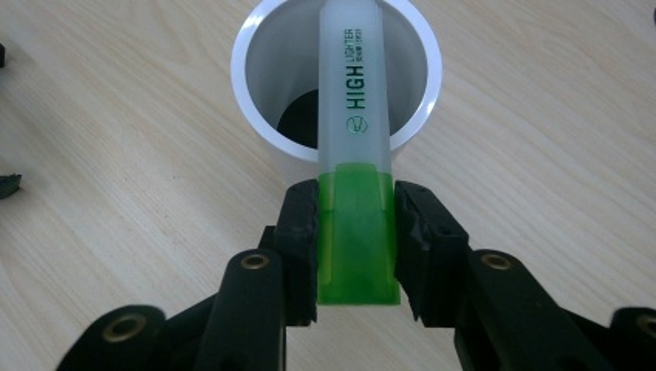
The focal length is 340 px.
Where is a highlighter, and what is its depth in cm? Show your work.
Pixel: (353, 132)
Endpoints: (319, 152), (389, 152)
Apparent size = 389 - 319 = 70 px
True size ≈ 2.1 cm
Depth = focal length · true size / apparent size = 340 · 2.1 / 70 = 10.2 cm
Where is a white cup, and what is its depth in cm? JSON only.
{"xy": [282, 67], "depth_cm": 18.4}
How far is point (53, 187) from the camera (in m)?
0.22
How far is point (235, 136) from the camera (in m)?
0.23
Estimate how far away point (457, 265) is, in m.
0.07
